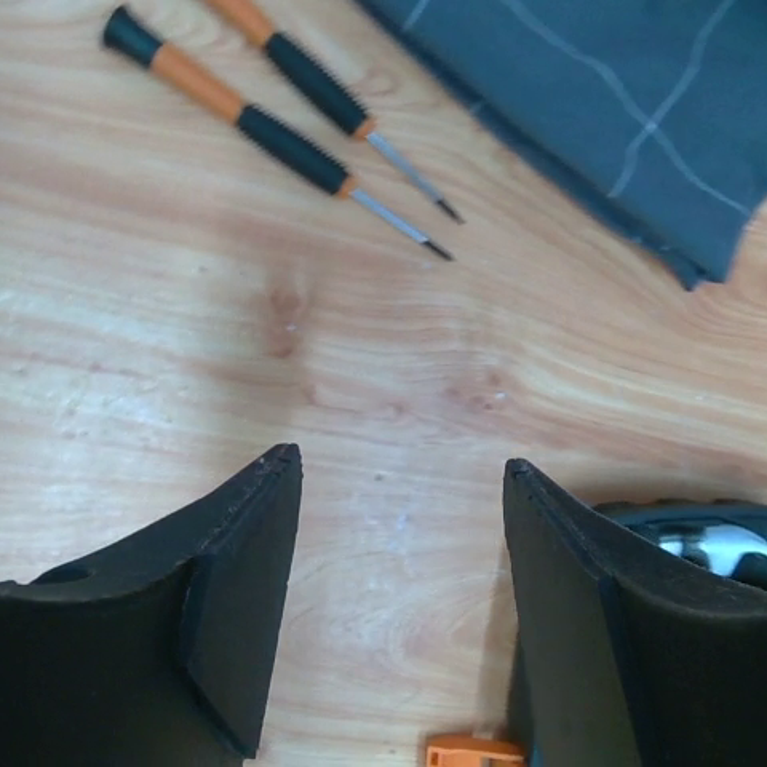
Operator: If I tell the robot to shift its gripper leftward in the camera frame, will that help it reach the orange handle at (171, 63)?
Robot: Yes.
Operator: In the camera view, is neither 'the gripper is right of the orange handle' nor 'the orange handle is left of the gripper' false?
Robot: Yes.
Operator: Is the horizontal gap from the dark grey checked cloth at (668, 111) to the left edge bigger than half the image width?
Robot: Yes.
